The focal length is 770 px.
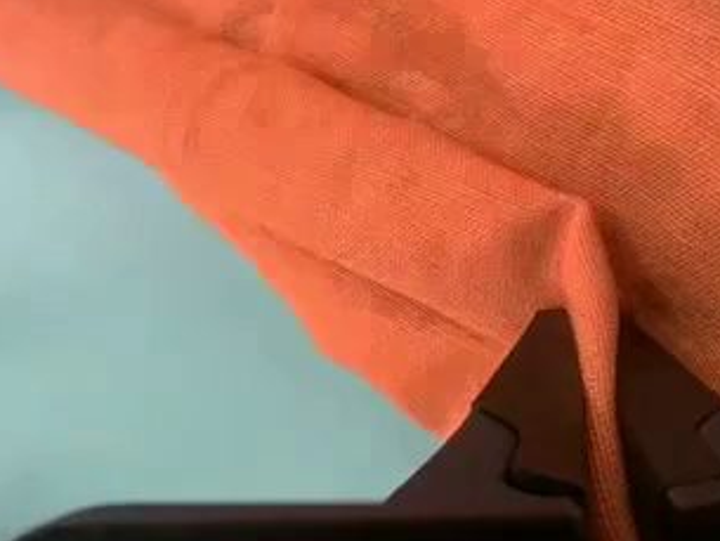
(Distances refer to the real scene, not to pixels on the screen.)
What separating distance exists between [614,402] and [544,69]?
6.9 centimetres

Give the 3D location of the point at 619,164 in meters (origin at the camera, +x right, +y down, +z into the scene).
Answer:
(0.041, -0.017, 0.116)

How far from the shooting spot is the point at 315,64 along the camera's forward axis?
163 mm

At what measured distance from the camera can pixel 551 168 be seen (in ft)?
0.411

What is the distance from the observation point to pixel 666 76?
11.0cm

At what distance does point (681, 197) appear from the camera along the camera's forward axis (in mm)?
110

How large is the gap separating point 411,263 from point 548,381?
2.35 inches

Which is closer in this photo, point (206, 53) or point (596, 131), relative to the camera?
point (596, 131)

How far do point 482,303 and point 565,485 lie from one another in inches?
2.70

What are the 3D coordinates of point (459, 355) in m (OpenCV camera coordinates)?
(0.018, 0.015, 0.141)

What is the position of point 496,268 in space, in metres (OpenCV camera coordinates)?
(0.023, 0.000, 0.126)

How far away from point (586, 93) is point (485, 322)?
0.042m

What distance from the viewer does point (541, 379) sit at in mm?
80

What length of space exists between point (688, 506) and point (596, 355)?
3.1 cm

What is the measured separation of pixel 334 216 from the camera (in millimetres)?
148

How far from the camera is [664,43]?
0.110m

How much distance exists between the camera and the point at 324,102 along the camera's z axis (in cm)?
15.5

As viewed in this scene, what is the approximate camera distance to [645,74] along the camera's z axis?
113 millimetres

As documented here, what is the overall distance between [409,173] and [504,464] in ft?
0.271
